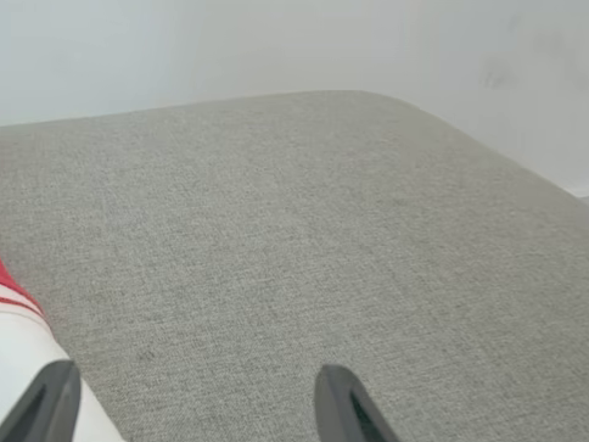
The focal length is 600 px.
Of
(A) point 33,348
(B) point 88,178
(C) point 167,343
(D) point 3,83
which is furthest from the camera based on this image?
(D) point 3,83

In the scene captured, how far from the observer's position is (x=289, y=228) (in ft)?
0.955

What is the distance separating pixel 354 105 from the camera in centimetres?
48.5

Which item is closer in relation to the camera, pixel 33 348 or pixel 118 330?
pixel 33 348

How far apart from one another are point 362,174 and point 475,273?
10.0cm

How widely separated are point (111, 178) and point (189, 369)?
154mm

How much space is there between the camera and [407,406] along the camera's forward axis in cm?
20.4

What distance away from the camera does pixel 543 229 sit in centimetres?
32.0

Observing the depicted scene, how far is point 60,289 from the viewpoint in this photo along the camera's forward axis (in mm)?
232

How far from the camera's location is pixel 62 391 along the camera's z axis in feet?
0.285

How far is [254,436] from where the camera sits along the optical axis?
0.186 m

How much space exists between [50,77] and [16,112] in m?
0.051

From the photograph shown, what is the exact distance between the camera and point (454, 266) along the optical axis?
27.9cm

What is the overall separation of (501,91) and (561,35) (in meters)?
0.097

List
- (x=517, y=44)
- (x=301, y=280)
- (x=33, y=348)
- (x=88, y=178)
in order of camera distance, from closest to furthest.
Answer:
(x=33, y=348) → (x=301, y=280) → (x=88, y=178) → (x=517, y=44)

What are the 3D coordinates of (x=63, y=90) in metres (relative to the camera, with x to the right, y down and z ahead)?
(-0.239, -0.135, 0.608)

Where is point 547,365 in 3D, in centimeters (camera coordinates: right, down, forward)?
(9.2, 5.4, 23.1)

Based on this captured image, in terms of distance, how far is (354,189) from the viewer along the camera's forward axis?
337 millimetres

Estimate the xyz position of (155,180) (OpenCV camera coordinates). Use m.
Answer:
(-0.077, -0.022, 0.324)

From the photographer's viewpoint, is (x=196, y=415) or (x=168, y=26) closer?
(x=196, y=415)

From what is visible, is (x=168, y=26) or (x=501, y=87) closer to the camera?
(x=168, y=26)

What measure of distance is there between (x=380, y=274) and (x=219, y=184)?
0.105m

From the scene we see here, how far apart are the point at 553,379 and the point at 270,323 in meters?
0.103
